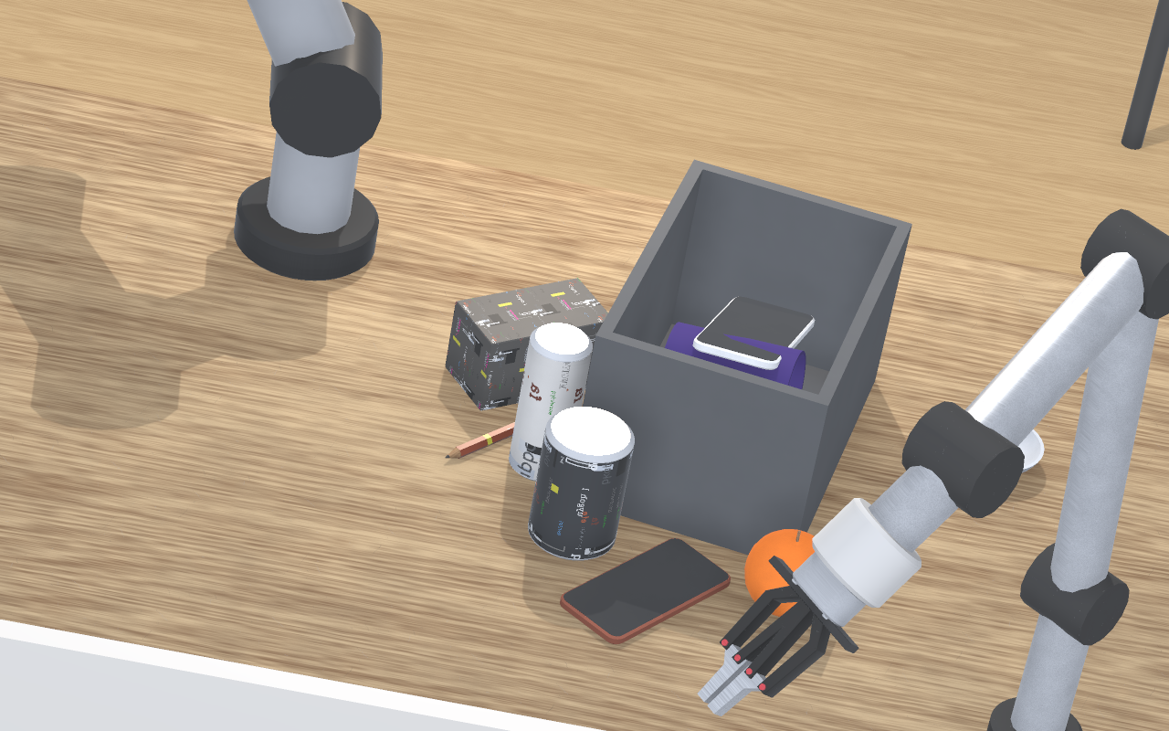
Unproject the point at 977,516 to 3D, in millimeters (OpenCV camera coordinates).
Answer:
(270, 104, 2908)

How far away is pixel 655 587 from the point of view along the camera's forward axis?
3.475 meters

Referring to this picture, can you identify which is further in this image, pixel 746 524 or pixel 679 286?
pixel 679 286

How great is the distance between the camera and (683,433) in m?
3.496

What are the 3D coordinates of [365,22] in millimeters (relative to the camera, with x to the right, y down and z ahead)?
(-193, -302, 3728)

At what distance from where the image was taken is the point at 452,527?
3512mm

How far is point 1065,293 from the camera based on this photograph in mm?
3939

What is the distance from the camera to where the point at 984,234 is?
208.56 inches

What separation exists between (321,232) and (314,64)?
18.8 cm

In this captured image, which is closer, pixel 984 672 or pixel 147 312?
pixel 984 672

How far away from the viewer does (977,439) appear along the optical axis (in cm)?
289.2

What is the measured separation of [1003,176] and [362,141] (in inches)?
73.62

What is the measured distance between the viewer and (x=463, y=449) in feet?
11.764

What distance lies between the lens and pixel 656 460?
3.519m

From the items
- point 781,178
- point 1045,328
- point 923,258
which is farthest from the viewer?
point 781,178

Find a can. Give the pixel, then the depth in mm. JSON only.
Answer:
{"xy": [581, 483], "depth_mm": 3449}

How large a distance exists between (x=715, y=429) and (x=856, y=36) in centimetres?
223.2

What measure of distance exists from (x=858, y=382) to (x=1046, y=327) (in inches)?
25.22
